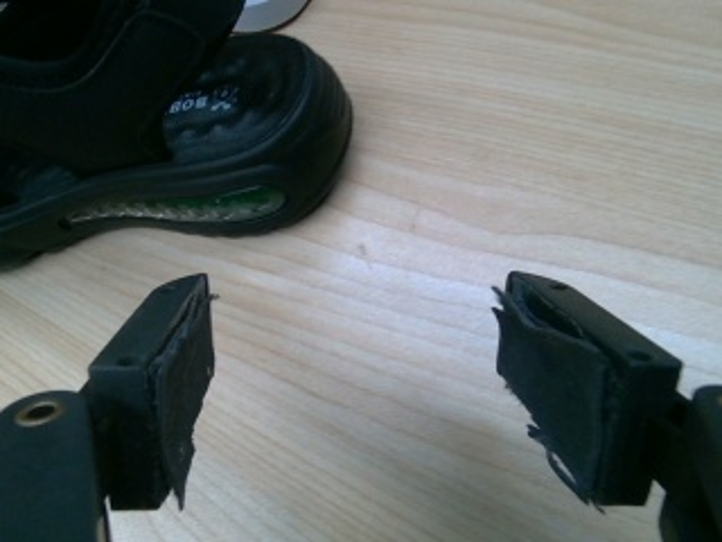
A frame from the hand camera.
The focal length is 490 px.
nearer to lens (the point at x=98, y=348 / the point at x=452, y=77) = point at x=98, y=348
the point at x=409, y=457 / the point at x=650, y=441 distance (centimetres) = 6.4
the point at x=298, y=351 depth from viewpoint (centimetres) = 14.2
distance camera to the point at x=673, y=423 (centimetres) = 7.0
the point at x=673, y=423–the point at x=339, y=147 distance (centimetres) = 11.9
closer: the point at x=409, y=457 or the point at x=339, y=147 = point at x=409, y=457
